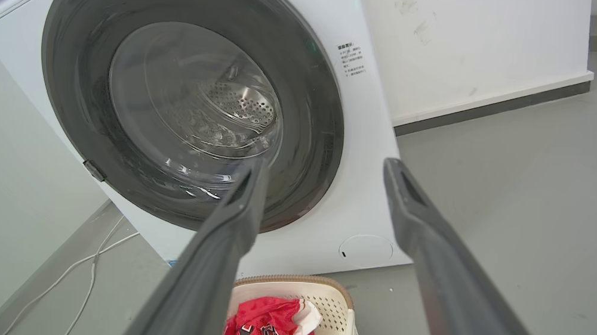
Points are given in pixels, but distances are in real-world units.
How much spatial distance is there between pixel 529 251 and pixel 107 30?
0.861 meters

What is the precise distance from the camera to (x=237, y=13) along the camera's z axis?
14.18 inches

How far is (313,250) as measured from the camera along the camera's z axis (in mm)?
659

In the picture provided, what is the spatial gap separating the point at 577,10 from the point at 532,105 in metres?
0.308

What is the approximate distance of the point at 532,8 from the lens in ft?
2.575

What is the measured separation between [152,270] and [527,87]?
1.383 meters

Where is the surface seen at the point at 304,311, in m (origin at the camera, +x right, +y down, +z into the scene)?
(0.010, 0.277, 0.583)

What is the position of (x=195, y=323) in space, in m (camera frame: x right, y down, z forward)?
(-0.021, 0.032, 0.064)

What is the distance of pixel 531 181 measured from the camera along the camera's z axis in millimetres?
720

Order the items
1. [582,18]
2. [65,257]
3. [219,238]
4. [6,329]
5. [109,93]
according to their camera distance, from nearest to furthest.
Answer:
[219,238]
[109,93]
[582,18]
[6,329]
[65,257]

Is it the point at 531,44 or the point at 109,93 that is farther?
the point at 531,44

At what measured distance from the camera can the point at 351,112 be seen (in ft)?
1.471

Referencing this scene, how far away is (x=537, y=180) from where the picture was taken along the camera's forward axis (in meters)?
0.713

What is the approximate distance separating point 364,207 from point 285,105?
0.252m

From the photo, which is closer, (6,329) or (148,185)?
(148,185)

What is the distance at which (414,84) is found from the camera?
3.222 feet

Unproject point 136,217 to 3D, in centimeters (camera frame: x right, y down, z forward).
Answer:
(-36.0, 11.0, 68.4)

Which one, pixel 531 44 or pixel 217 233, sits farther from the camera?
pixel 531 44

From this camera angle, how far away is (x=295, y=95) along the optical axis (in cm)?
41.5

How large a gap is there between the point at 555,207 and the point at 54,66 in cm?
101.7

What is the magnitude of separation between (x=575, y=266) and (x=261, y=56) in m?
0.691

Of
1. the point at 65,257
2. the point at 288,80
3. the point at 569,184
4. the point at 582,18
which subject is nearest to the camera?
the point at 288,80

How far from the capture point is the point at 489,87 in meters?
0.938
